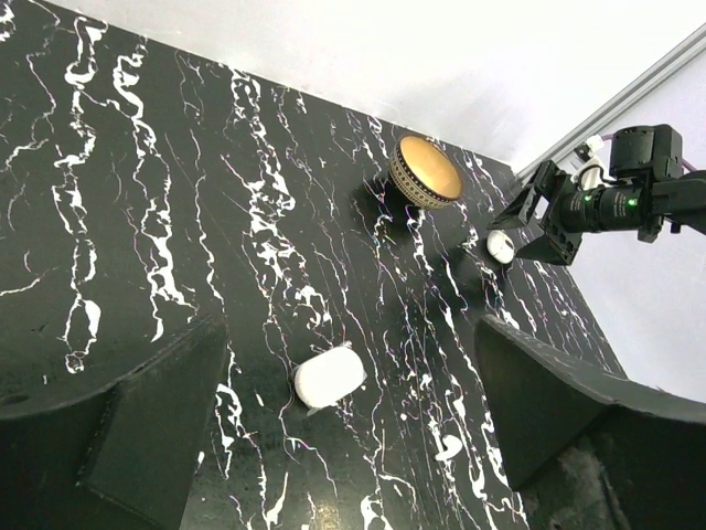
What is the distance between the point at (113, 410) and the point at (180, 177), measured point to point? I need it in cm. -> 36.0 cm
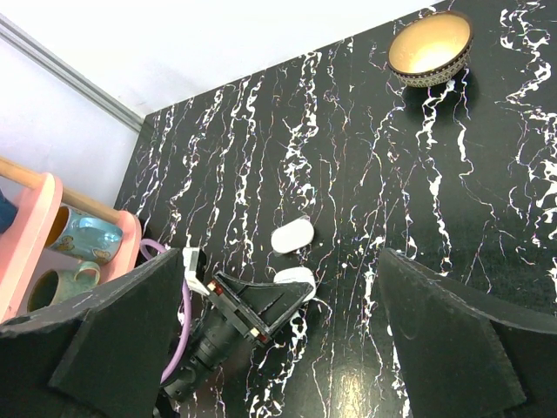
What is the distance between the point at (59, 165) and the point at (157, 368), measured point to point? I need it in cm. -> 81.6 cm
